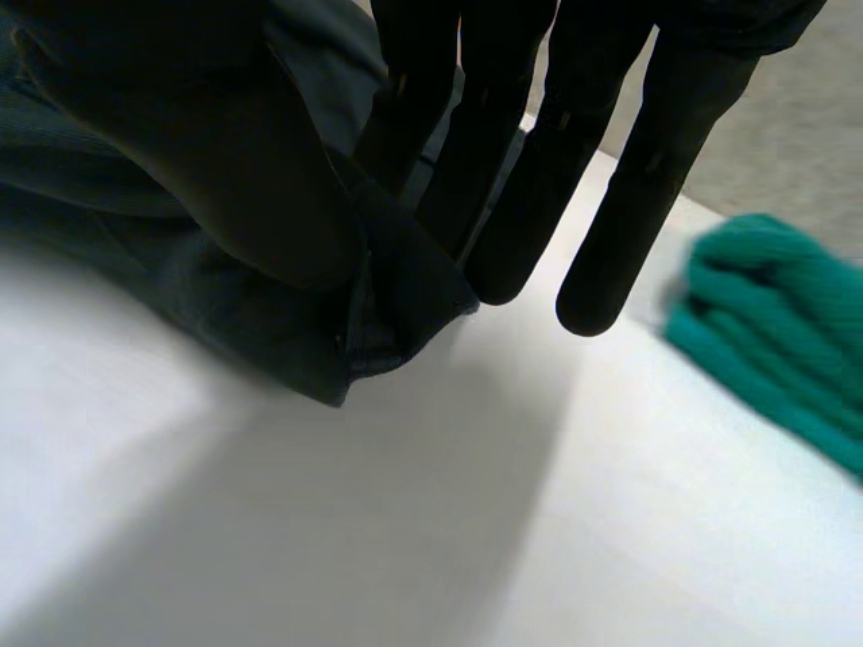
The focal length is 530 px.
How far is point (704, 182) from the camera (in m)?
0.589
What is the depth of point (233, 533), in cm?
11.6
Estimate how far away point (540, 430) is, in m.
0.182
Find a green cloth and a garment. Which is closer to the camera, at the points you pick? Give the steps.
Green cloth: at (769, 320), depth ~ 24.2 cm
Garment: at (411, 303), depth ~ 11.6 cm
Compare the depths: 11.6 < 24.2
Closer: garment
